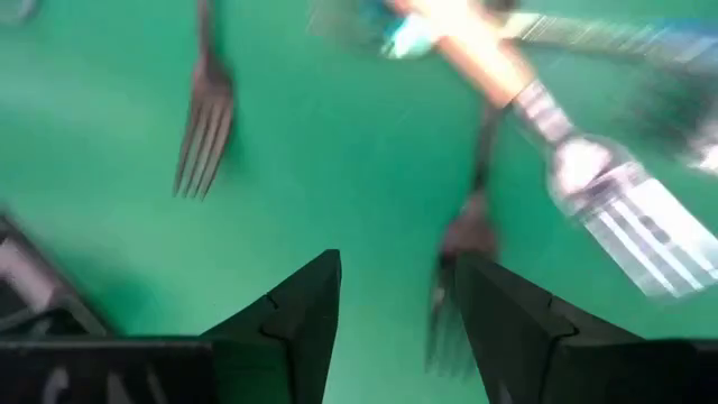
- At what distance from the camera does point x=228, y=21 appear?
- 17.6 centimeters
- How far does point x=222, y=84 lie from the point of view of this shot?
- 18.2 centimeters
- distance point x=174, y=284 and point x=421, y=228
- 15.6 centimeters
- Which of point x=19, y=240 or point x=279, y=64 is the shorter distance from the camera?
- point x=279, y=64
